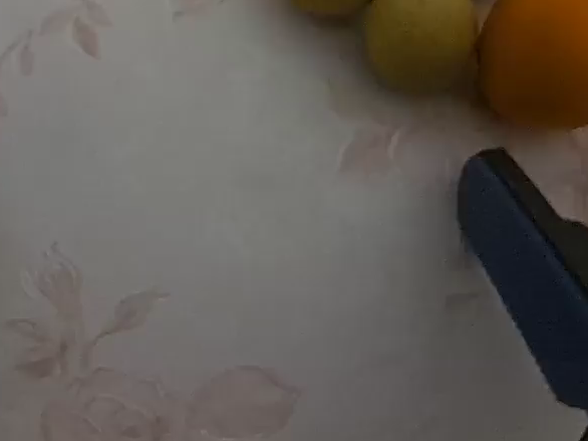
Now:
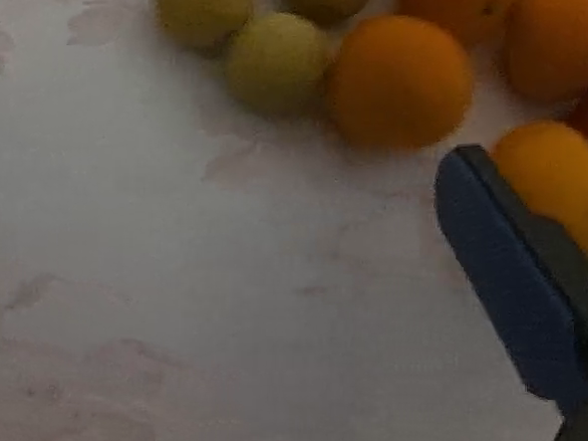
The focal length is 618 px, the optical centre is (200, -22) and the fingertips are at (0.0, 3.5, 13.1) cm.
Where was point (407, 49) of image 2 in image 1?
[566, 12]
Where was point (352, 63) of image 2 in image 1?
[506, 30]
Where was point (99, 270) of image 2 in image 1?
[215, 284]
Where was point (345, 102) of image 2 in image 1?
[500, 75]
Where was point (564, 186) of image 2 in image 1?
out of view
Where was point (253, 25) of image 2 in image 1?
out of view
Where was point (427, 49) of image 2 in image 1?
out of view
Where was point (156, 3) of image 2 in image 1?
out of view
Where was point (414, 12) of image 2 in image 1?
out of view
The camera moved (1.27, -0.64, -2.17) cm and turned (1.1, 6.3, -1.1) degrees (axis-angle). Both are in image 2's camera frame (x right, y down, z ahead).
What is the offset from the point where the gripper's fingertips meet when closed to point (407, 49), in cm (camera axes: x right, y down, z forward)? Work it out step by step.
In image 1: (566, 12)
Lens distortion: too large to triangulate
Estimated depth ≈ 13.1 cm
Right of the camera ≈ 4.6 cm
Down from the camera ≈ 1.6 cm
From the fingertips = (right, down, depth) − fingertips = (4.6, 1.6, 13.1) − (0.0, 3.5, 13.1) = (4.6, -1.9, 0.0) cm
If I closed now, would that point be between the fingertips? no
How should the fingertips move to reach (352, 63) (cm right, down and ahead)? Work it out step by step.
In image 1: (506, 30)
Lens distortion: too large to triangulate
Estimated depth ≈ 13.4 cm
Right of the camera = (x − centre x) × depth ÷ focal length = (352 − 200) × 13.4 ÷ 618 = 3.3 cm
Down from the camera = (y − centre y) × depth ÷ focal length = (63 − (-22)) × 13.4 ÷ 618 = 1.8 cm
From the fingertips = (right, down, depth) − fingertips = (3.3, 1.8, 13.4) − (0.0, 3.5, 13.1) = (3.3, -1.7, 0.3) cm
If I closed now, would that point be between the fingertips? maybe
